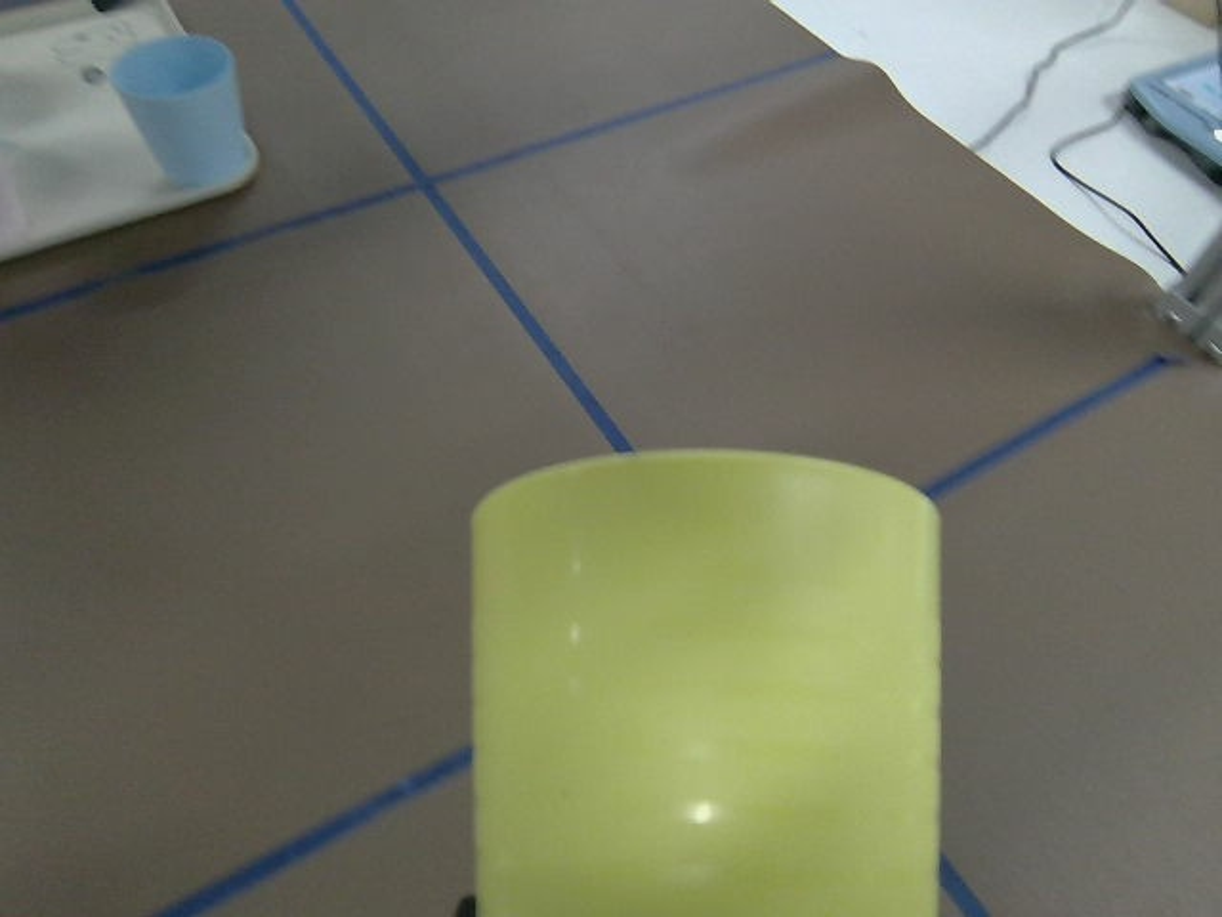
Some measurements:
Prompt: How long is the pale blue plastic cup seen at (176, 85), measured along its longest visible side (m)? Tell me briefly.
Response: It comes to about 0.100m.

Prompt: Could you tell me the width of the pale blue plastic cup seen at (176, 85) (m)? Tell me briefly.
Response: The pale blue plastic cup seen at (176, 85): about 0.069m.

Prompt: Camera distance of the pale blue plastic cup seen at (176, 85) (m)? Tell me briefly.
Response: The depth is 0.615m.

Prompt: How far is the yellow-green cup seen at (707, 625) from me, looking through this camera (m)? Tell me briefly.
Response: Estimated at 0.133m.

